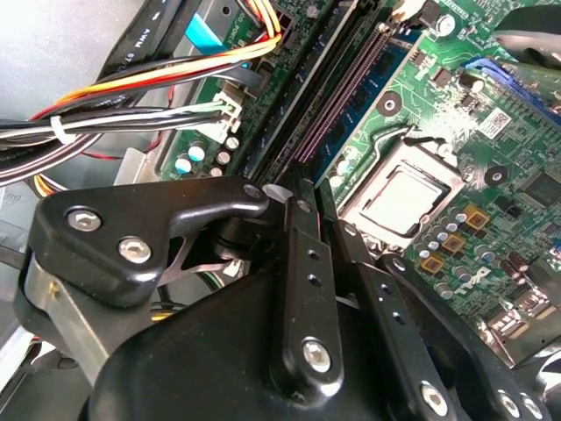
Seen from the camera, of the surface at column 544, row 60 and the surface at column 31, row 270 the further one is the surface at column 544, row 60.
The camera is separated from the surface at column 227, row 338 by 2.7 inches.
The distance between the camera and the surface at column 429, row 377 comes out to 2.8 inches.
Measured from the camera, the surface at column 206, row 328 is 2.7 inches away.
